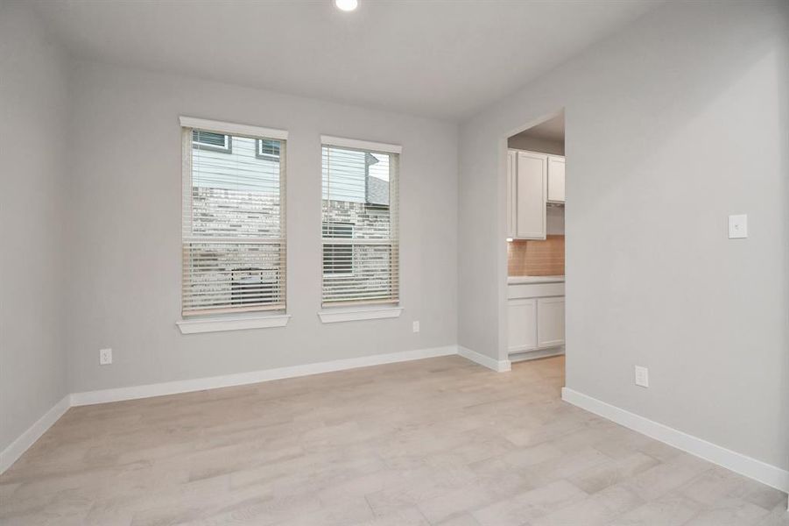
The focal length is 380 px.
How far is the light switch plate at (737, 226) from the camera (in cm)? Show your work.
Endpoints: (738, 214), (738, 239)
Actual span ≈ 13.0 cm
Apparent span = 239 - 214 = 25 px
Distance = focal length × actual span / apparent span = 380 × 13.0 / 25 = 197.6 cm
